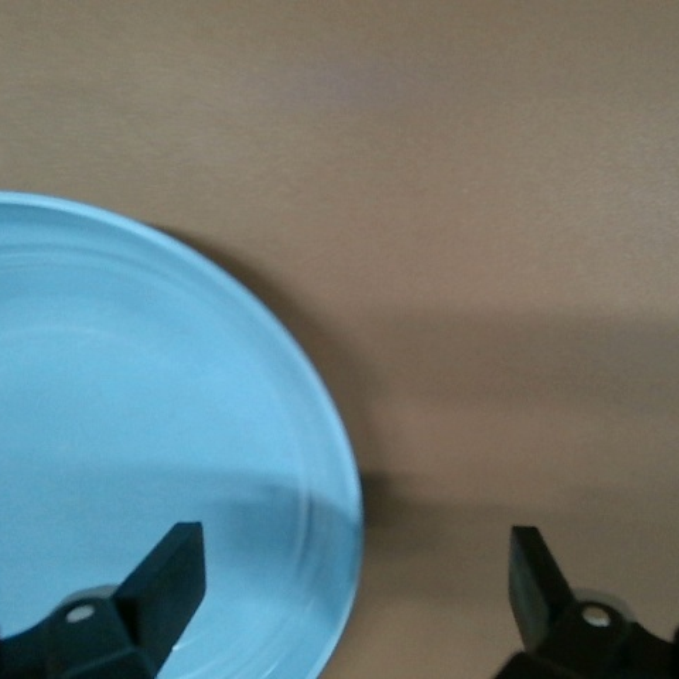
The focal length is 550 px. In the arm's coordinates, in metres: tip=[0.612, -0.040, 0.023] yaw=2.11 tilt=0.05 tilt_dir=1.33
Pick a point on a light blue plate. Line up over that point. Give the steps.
Light blue plate: at (126, 395)
Where the gripper would land: (362, 531)
Gap right in the image ≈ -0.074 m
Gap up in the image ≈ 0.042 m
Image right, in the arm's axes = (cos(yaw), sin(yaw)) = (cos(2.11), sin(2.11)) = (-0.513, 0.858)
Image up, in the arm's axes = (-sin(yaw), cos(yaw)) = (-0.858, -0.513)
Move = gap right * image right + gap up * image up = -0.074 * (-0.513, 0.858) + 0.042 * (-0.858, -0.513) = (0.002, -0.085) m
Goal = tip + move = (0.612, -0.040) + (0.002, -0.085) = (0.614, -0.125) m
Distance to move = sqrt(0.002^2 + (-0.085)^2) = 0.085 m
Lined up before the move (within 0.02 m)? 0.085 >= 0.02, so no
